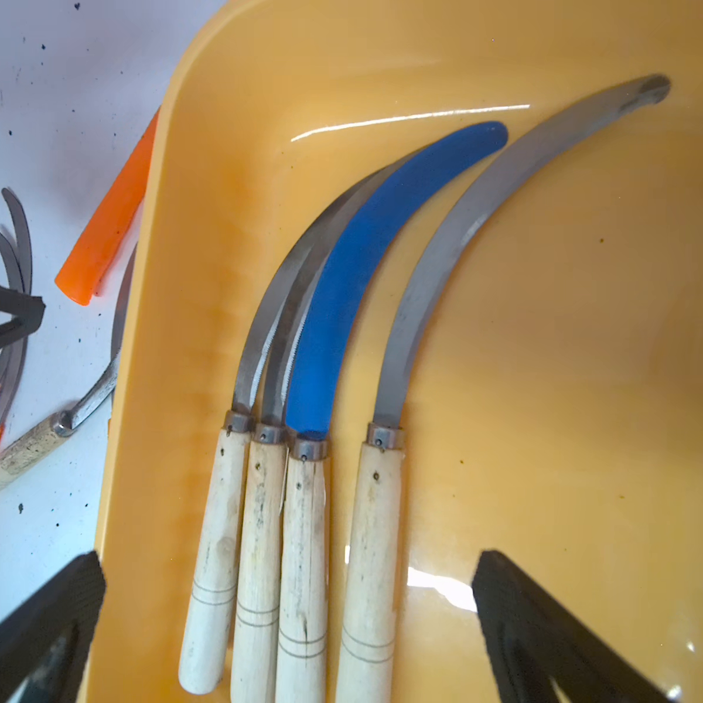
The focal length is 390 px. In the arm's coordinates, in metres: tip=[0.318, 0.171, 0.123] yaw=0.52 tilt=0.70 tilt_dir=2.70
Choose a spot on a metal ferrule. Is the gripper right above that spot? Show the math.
Metal ferrule: at (386, 437)
Spot straight below the gripper: (380, 494)
Error right in the picture ≈ 0.003 m
Error up in the picture ≈ 0.023 m
Picture right, in the arm's axes = (cos(yaw), sin(yaw)) = (cos(0.52), sin(0.52)) = (0.868, 0.497)
Picture up, in the arm's axes = (-sin(yaw), cos(yaw)) = (-0.497, 0.868)
Move = error right × picture right + error up × picture up = 0.003 × (0.868, 0.497) + 0.023 × (-0.497, 0.868) = (-0.009, 0.021) m
New position = tip + move = (0.318, 0.171) + (-0.009, 0.021) = (0.309, 0.192) m
Distance to move = √((-0.009)² + 0.021²) = 0.023 m
Lined up (within 0.02 m)? 0.023 ≥ 0.02, so no
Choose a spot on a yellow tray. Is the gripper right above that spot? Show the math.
Yellow tray: at (640, 399)
Spot straight below the gripper: (380, 494)
Error right in the picture ≈ 0.097 m
Error up in the picture ≈ 0.040 m
Picture right, in the arm's axes = (cos(yaw), sin(yaw)) = (cos(0.52), sin(0.52)) = (0.868, 0.497)
Picture up, in the arm's axes = (-sin(yaw), cos(yaw)) = (-0.497, 0.868)
Move = error right × picture right + error up × picture up = 0.097 × (0.868, 0.497) + 0.040 × (-0.497, 0.868) = (0.064, 0.083) m
New position = tip + move = (0.318, 0.171) + (0.064, 0.083) = (0.382, 0.254) m
Distance to move = √(0.064² + 0.083²) = 0.105 m
Lined up (within 0.02 m)? 0.105 ≥ 0.02, so no
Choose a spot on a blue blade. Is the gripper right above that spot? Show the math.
Blue blade: at (468, 144)
Spot straight below the gripper: (380, 494)
Error right in the picture ≈ 0.039 m
Error up in the picture ≈ 0.147 m
Picture right, in the arm's axes = (cos(yaw), sin(yaw)) = (cos(0.52), sin(0.52)) = (0.868, 0.497)
Picture up, in the arm's axes = (-sin(yaw), cos(yaw)) = (-0.497, 0.868)
Move = error right × picture right + error up × picture up = 0.039 × (0.868, 0.497) + 0.147 × (-0.497, 0.868) = (-0.039, 0.147) m
New position = tip + move = (0.318, 0.171) + (-0.039, 0.147) = (0.279, 0.318) m
Distance to move = √((-0.039)² + 0.147²) = 0.152 m
Lined up (within 0.02 m)? 0.152 ≥ 0.02, so no
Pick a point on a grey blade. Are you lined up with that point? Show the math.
Grey blade: at (601, 108)
Spot straight below the gripper: (380, 494)
Error right in the picture ≈ 0.088 m
Error up in the picture ≈ 0.147 m
Picture right, in the arm's axes = (cos(yaw), sin(yaw)) = (cos(0.52), sin(0.52)) = (0.868, 0.497)
Picture up, in the arm's axes = (-sin(yaw), cos(yaw)) = (-0.497, 0.868)
Move = error right × picture right + error up × picture up = 0.088 × (0.868, 0.497) + 0.147 × (-0.497, 0.868) = (0.003, 0.171) m
New position = tip + move = (0.318, 0.171) + (0.003, 0.171) = (0.321, 0.342) m
Distance to move = √(0.003² + 0.171²) = 0.171 m
Lined up (within 0.02 m)? 0.171 ≥ 0.02, so no
